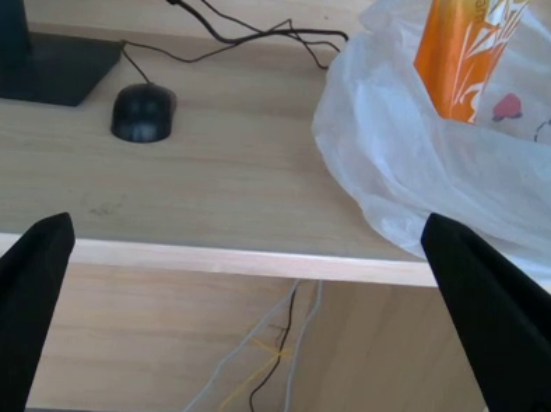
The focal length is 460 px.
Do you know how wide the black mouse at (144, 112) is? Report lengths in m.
0.050 metres

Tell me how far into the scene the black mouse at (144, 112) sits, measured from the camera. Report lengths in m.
0.369 metres

